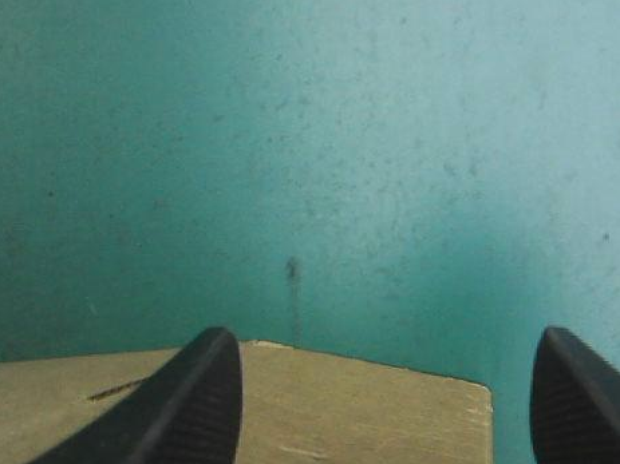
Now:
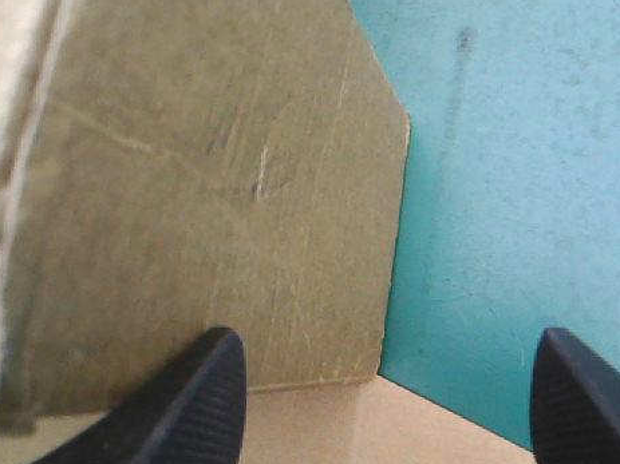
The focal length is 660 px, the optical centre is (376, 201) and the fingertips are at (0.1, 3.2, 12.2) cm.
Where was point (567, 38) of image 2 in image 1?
[379, 258]
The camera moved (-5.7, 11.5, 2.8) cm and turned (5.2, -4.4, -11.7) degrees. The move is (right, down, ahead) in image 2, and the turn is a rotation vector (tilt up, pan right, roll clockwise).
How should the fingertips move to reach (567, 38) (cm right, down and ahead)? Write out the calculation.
In image 1: (379, 258)
Lens distortion: small
Corrected for the turn = (379, 258) rotated by (-5.2, 4.4, 11.7) degrees = (412, 323)
Shift in y = 323 - 38 = 285 px
Pixels from centre = 323 - 201 = 122 px
Depth = (focal length * move down - pixels from centre * move ahead) / shift = (660 * 11.5 - 122 * 2.8) / 285 = (7590 - 341.6) / 285 = 7248.4 / 285 = 25.4 cm
Right of the camera = (x - centre x) * depth / focal length = (567 - 376) * 25.4 / 660 = 7.4 cm
Down from the camera = (y - centre y) * depth / focal length = (38 - 201) * 25.4 / 660 = -6.3 cm
From the fingertips = (right, down, depth) - fingertips = (7.4, -6.3, 25.4) - (0.1, 3.2, 12.2) = (7.3, -9.5, 13.2) cm
If I closed now, would that point be between the fingertips? no
